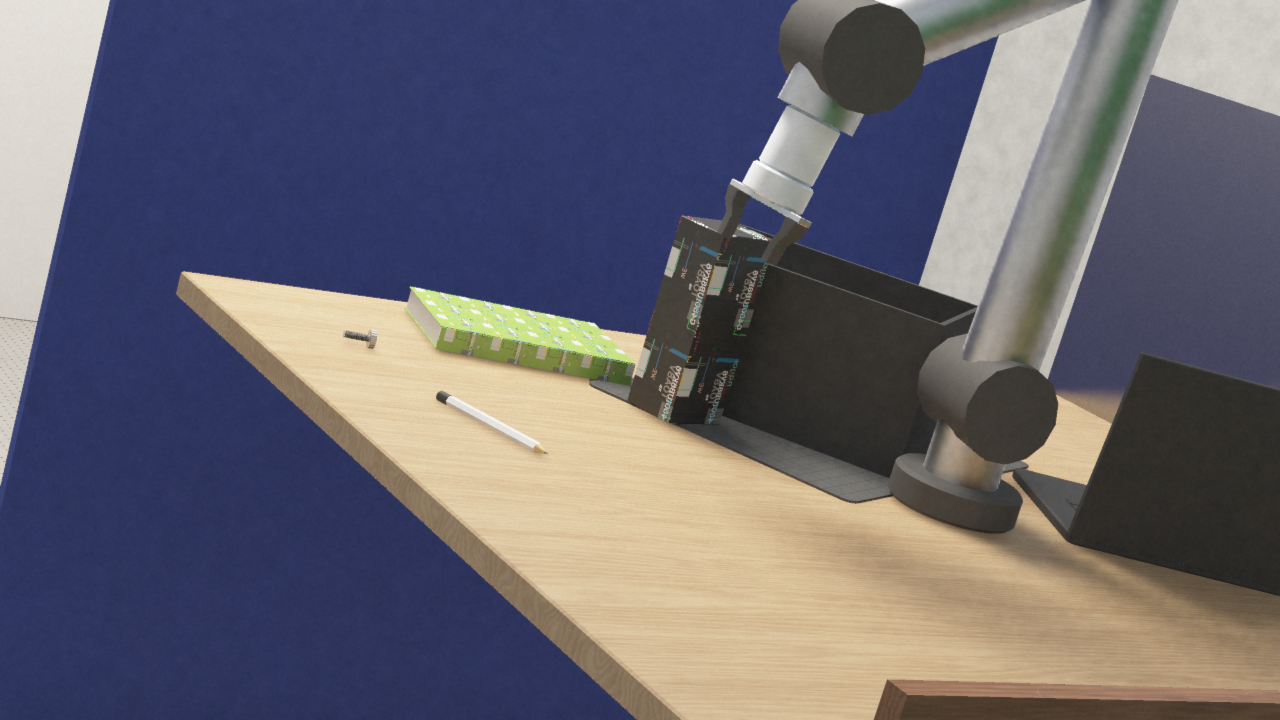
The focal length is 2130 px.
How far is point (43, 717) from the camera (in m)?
2.69
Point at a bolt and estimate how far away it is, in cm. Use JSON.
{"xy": [363, 337], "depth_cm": 211.5}
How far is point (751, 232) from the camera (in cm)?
217.6
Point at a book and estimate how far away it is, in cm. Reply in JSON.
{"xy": [518, 336], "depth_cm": 223.1}
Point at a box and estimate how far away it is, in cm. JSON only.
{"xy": [699, 322], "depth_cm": 213.5}
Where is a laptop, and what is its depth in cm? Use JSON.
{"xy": [1180, 478], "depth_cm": 213.6}
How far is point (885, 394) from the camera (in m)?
2.19
